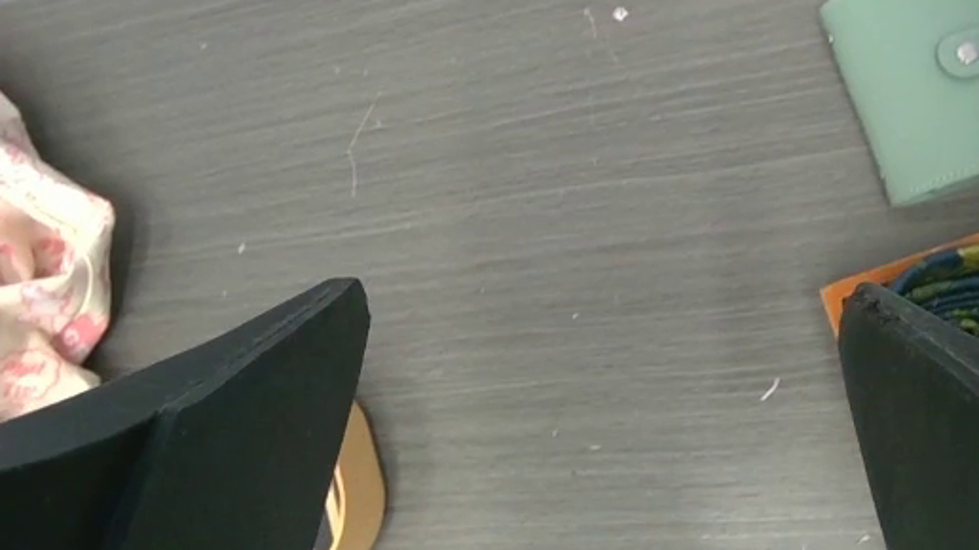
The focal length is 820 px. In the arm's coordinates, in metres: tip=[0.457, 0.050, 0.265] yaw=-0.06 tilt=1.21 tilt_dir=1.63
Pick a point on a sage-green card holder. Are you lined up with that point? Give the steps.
Sage-green card holder: pixel (938, 57)
Where the gripper would land if lowered vertically: (771, 401)
Gap right in the image ≈ 0.086 m
Gap up in the image ≈ 0.141 m
Image right, in the arm's axes = (cos(yaw), sin(yaw)) = (cos(-0.06), sin(-0.06)) = (0.998, -0.060)
Image up, in the arm's axes = (-sin(yaw), cos(yaw)) = (0.060, 0.998)
Move = gap right × image right + gap up × image up = 0.086 × (0.998, -0.060) + 0.141 × (0.060, 0.998) = (0.094, 0.136) m
Target = tip + move = (0.457, 0.050) + (0.094, 0.136) = (0.551, 0.186) m
Distance to move = √(0.094² + 0.136²) = 0.165 m
Lined up (within 0.02 m)? 0.165 ≥ 0.02, so no
